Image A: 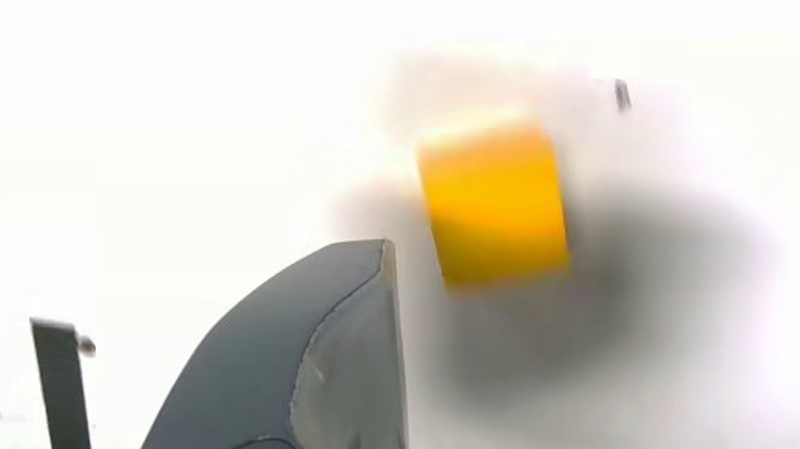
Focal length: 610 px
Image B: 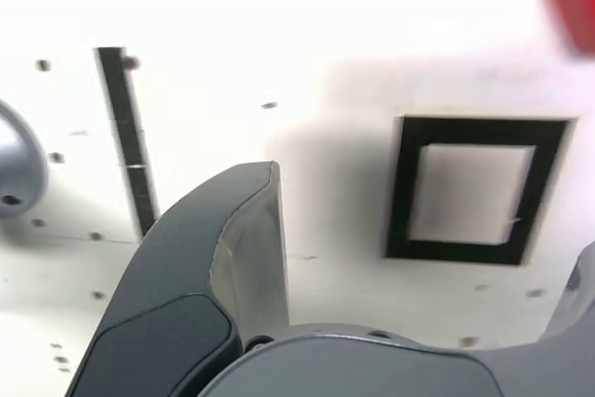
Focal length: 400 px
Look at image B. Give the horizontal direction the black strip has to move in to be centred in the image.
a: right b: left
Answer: b
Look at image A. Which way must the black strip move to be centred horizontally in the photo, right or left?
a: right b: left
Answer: a
